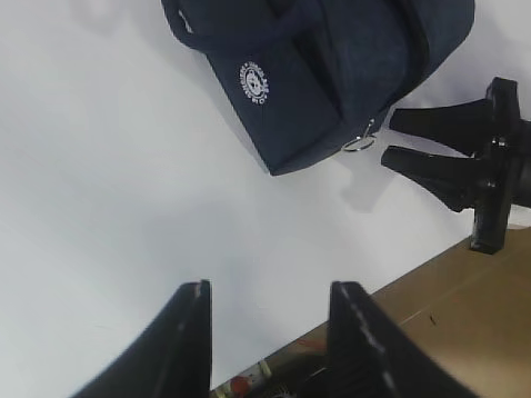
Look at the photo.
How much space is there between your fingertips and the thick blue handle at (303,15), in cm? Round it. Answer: 24
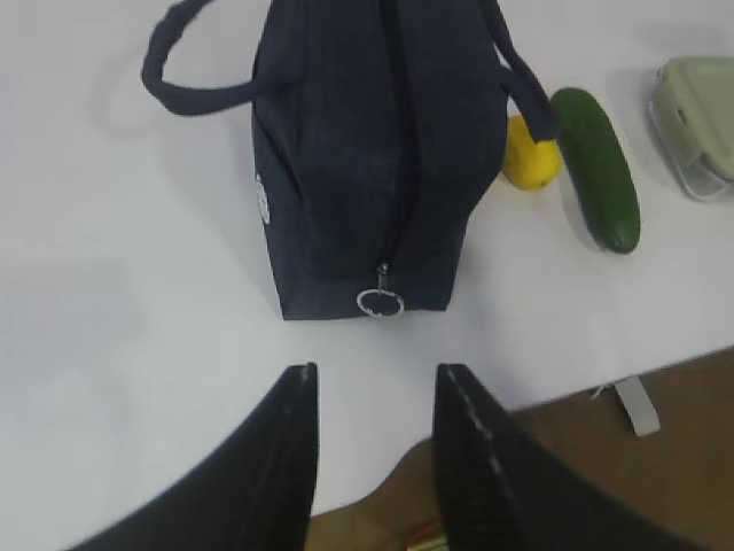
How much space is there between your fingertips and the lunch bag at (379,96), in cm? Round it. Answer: 20
